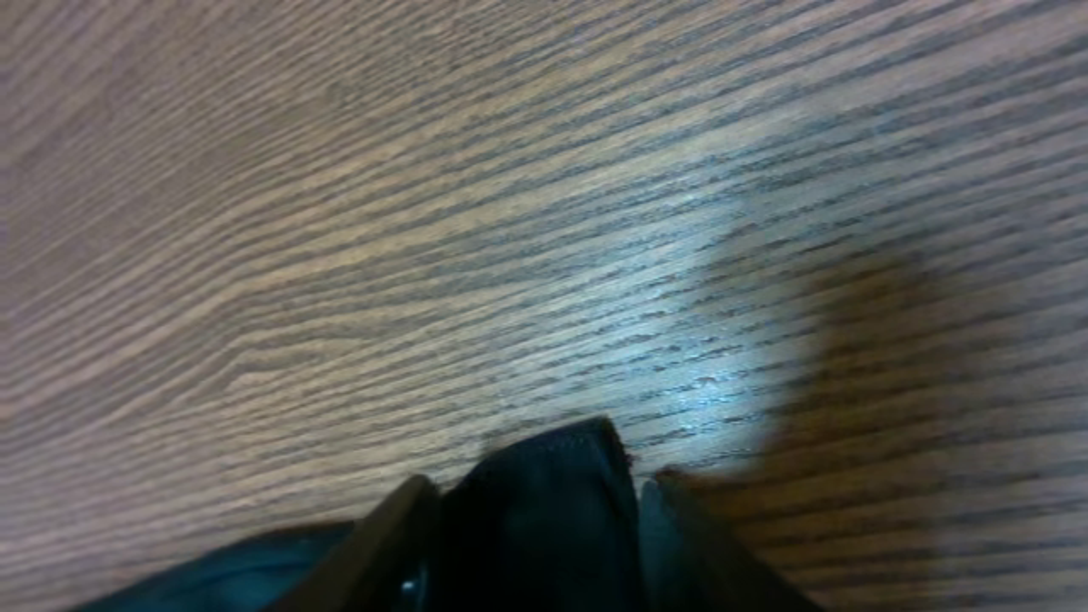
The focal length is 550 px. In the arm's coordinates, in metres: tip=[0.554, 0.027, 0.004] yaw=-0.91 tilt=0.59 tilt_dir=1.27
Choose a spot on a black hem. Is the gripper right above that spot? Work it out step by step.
Black hem: at (544, 544)
Spot straight below the gripper: (560, 488)
Offset right in the picture ≈ -0.004 m
Offset up in the picture ≈ -0.011 m
Picture right, in the arm's axes = (cos(yaw), sin(yaw)) = (cos(-0.91), sin(-0.91)) = (0.614, -0.790)
Picture up, in the arm's axes = (-sin(yaw), cos(yaw)) = (0.790, 0.614)
Move = offset right × picture right + offset up × picture up = -0.004 × (0.614, -0.790) + (-0.011) × (0.790, 0.614) = (-0.011, -0.004) m
Goal = tip + move = (0.554, 0.027) + (-0.011, -0.004) = (0.543, 0.023) m
Length of the move = √((-0.011)² + (-0.004)²) = 0.012 m
Lined up (within 0.02 m)? 0.012 < 0.02, so yes
